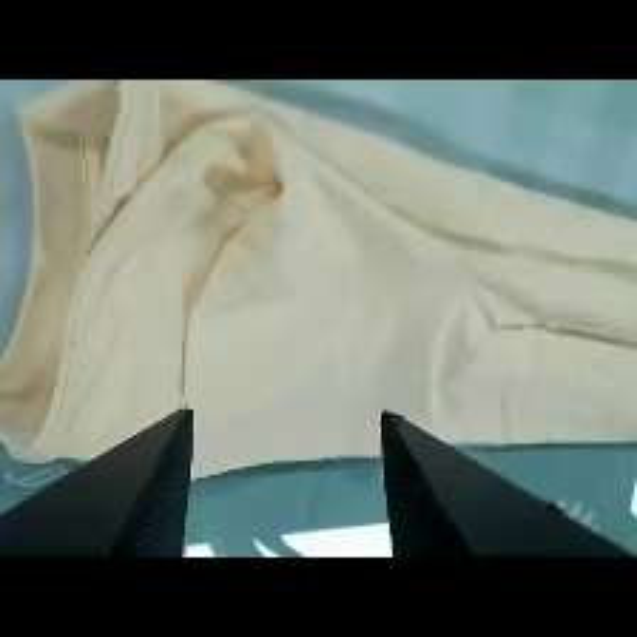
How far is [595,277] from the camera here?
0.476 metres

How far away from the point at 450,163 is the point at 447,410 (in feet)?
0.532

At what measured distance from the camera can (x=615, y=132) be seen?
43.4 cm

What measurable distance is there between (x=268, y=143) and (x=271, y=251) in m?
0.054

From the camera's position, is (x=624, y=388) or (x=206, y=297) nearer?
(x=206, y=297)

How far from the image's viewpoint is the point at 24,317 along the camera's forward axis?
0.295 meters

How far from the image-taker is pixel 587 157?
42.9 centimetres

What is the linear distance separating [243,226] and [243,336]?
59mm

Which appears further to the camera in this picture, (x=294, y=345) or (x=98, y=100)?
(x=294, y=345)

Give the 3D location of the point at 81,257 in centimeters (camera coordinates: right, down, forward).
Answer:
(-9.4, -3.2, 29.7)

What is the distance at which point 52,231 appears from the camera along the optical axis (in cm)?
28.9

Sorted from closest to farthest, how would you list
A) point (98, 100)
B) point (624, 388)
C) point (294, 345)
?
point (98, 100) → point (294, 345) → point (624, 388)

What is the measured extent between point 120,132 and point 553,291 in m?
0.307

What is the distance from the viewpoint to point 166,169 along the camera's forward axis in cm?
30.0

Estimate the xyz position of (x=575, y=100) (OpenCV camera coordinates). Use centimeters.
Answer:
(16.7, -13.7, 40.9)

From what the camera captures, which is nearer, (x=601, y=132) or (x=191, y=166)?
(x=191, y=166)

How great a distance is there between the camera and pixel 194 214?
0.315 m

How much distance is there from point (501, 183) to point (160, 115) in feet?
0.690

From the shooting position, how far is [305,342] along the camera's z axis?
0.374 m

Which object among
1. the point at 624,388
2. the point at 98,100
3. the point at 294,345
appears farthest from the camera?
the point at 624,388

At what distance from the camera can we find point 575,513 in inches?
21.88

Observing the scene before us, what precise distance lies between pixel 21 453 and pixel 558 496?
1.329 ft

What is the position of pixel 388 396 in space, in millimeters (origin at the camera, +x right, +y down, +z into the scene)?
(56, 41, 418)
